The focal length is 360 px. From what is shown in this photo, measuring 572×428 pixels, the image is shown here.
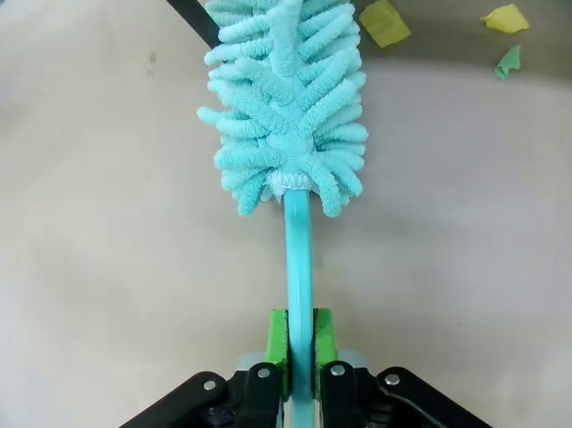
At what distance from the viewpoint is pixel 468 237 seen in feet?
0.627

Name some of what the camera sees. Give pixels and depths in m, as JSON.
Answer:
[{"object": "teal handle", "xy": [298, 263], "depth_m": 0.124}]

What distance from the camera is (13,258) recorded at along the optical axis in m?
0.273

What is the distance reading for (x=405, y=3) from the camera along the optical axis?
0.205 metres

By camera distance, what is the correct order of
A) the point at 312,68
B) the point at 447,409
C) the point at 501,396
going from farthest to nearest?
the point at 501,396 → the point at 312,68 → the point at 447,409

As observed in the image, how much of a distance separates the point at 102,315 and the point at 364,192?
8.37 inches

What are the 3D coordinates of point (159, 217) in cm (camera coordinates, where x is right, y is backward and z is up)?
(-8.7, -23.5, -0.2)

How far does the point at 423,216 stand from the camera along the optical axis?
0.649ft

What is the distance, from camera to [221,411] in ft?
0.306

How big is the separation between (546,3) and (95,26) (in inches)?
14.90

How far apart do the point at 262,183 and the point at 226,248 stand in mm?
106

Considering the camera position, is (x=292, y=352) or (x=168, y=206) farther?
(x=168, y=206)

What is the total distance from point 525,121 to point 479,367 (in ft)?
0.514

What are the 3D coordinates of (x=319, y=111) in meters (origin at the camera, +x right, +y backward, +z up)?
(0.011, -0.116, 0.034)

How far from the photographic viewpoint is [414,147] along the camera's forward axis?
20.1cm

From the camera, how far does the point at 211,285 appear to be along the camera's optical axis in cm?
22.4

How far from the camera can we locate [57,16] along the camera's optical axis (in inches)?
11.00

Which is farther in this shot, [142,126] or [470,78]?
[142,126]
